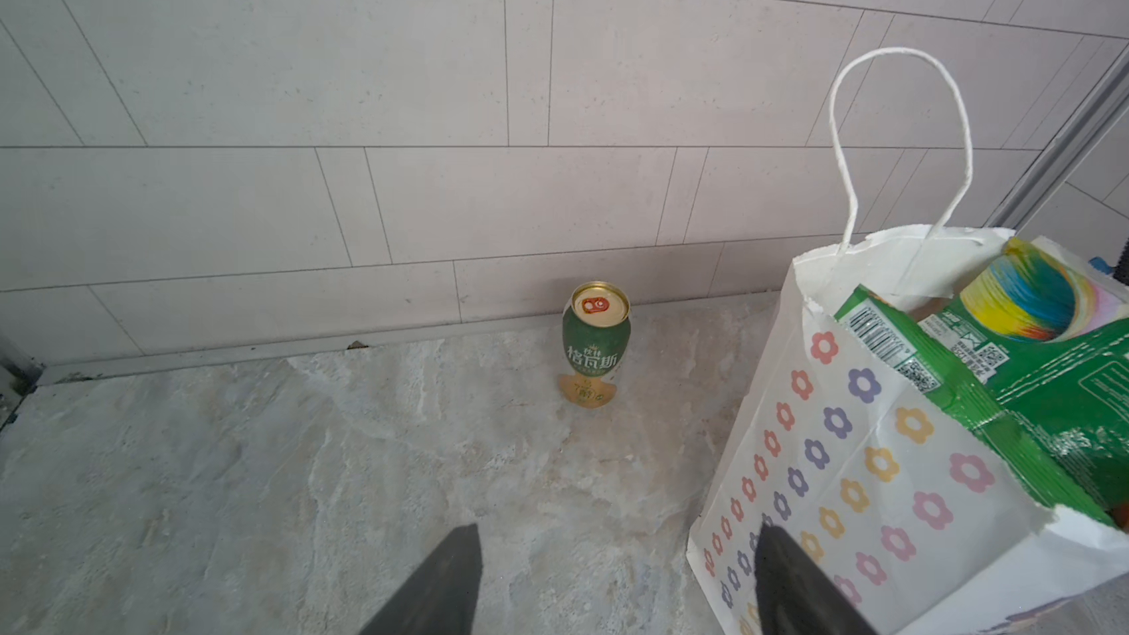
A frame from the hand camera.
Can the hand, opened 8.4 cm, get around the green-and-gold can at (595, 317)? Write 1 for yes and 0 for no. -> 1
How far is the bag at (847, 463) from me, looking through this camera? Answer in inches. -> 7.6 in
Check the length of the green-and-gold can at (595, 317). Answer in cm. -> 11.8 cm
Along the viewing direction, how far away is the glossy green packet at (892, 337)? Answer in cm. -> 21.7 cm
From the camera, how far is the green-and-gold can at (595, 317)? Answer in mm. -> 395 mm
